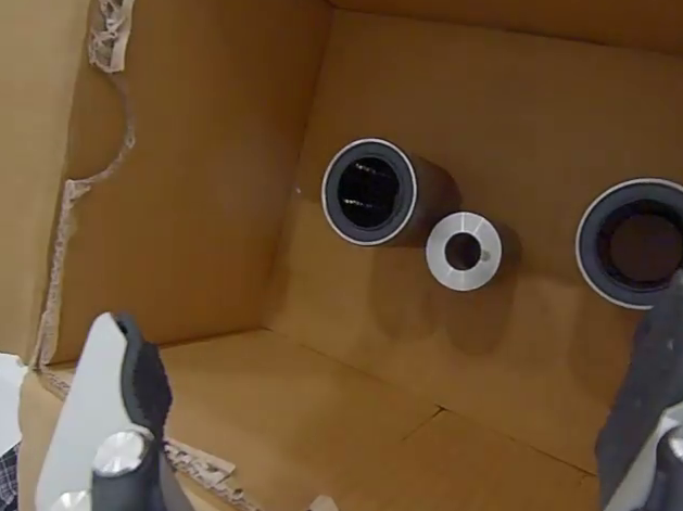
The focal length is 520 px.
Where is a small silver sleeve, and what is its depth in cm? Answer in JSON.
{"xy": [466, 251], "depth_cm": 26.1}
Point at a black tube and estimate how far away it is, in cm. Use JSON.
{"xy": [370, 191], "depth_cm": 26.7}
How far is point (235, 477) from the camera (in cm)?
19.2
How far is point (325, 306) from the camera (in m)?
0.34
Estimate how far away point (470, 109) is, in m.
0.29
